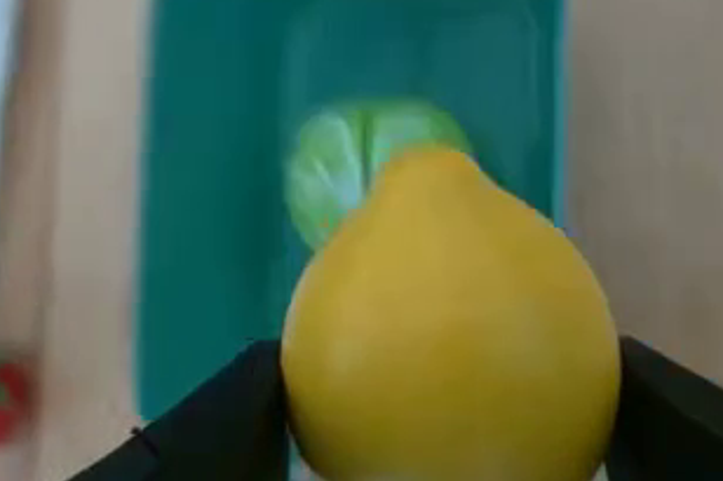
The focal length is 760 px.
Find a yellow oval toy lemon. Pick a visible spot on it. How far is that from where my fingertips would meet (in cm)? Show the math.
Where the fingertips would meet: at (443, 369), depth ≈ 10.9 cm
Yellow oval toy lemon: at (451, 376), depth ≈ 8.1 cm
Ahead = object depth − fingertip depth = 8.1 − 10.9 = -2.8 cm
Right of the fingertips ≈ -0.2 cm
Down from the fingertips ≈ -0.4 cm
Total distance = √(ahead² + right² + down²) = √((-2.8)² + (-0.2)² + (-0.4)²) = 2.8 cm
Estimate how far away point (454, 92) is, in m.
0.225
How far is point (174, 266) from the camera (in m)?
0.199
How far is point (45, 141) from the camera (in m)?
0.283
